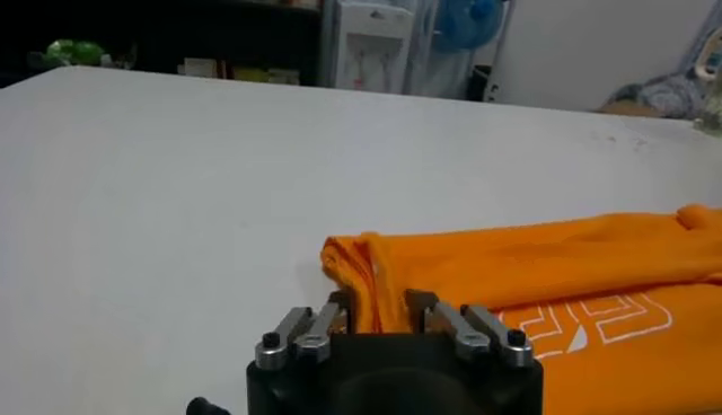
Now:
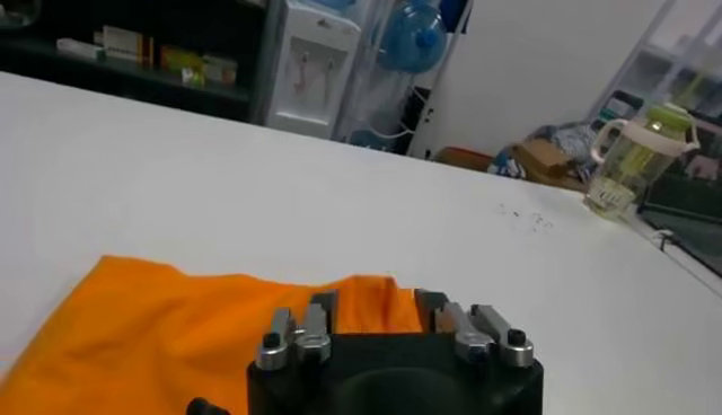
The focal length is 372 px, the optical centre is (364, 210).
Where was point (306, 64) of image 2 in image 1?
[363, 58]
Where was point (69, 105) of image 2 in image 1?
[170, 85]
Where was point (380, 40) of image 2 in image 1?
[433, 22]
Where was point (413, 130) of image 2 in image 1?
hidden
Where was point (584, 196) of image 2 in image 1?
[694, 122]
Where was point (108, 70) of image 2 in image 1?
hidden
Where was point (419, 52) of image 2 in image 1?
[475, 24]
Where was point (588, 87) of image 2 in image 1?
[676, 32]
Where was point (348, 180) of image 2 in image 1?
[424, 120]
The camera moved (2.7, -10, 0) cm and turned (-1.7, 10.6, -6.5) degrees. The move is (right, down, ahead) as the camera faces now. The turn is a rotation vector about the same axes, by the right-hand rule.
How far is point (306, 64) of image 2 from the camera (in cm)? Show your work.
In image 1: (363, 58)
Lens distortion: small
Corrected for the turn = (363, 58) rotated by (1.7, -10.6, 6.5) degrees = (312, 40)
Parallax in y = 40 − 64 = -24 px
Pixels from centre = 40 − 210 = -170 px
Depth = (focal length × move down − pixels from centre × move ahead) ÷ parallax = (372 × (-10) − (-170) × 0) ÷ (-24) = (-3720 − 0) ÷ (-24) = -3720 ÷ (-24) = 155.0 cm
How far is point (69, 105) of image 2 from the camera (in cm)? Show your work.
In image 1: (170, 85)
Lens distortion: small
Corrected for the turn = (170, 85) rotated by (1.7, -10.6, 6.5) degrees = (88, 28)
Parallax in y = 28 − 105 = -77 px
Pixels from centre = 28 − 210 = -182 px
Depth = (focal length × move down − pixels from centre × move ahead) ÷ parallax = (372 × (-10) − (-182) × 0) ÷ (-77) = (-3720 − 0) ÷ (-77) = -3720 ÷ (-77) = 48.3 cm
